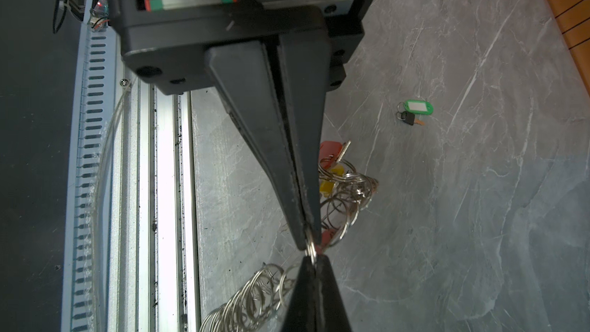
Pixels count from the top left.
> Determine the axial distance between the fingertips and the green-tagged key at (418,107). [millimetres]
Looks like 294 mm.
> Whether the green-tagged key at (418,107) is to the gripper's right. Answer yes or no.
yes
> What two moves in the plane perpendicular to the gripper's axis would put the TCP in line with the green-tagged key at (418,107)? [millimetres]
Move 170 mm to the right and 52 mm down.
